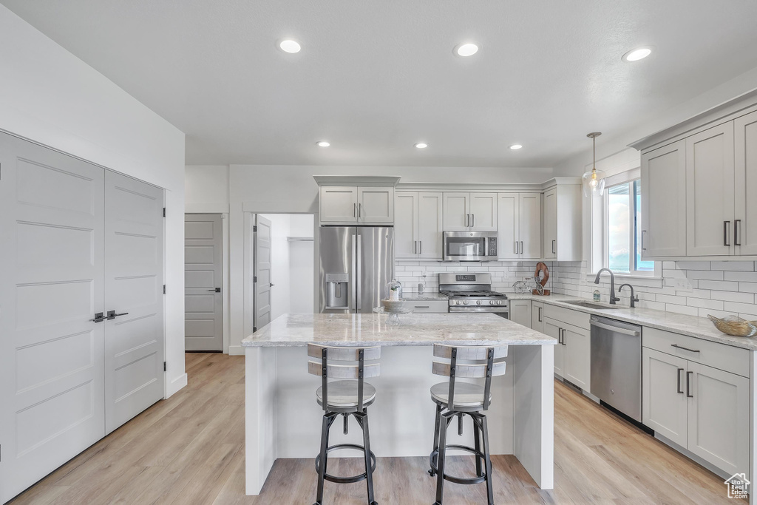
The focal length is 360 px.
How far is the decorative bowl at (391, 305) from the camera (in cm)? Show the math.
Edge pixels: (381, 303), (403, 305)
Physical size ~ 15.1 cm
Size in pixels = sqrt((403 - 381)**2 + (305 - 303)**2) = 22 px
Depth = focal length * physical size / size in pixels = 360 * 15.1 / 22 = 247.1 cm
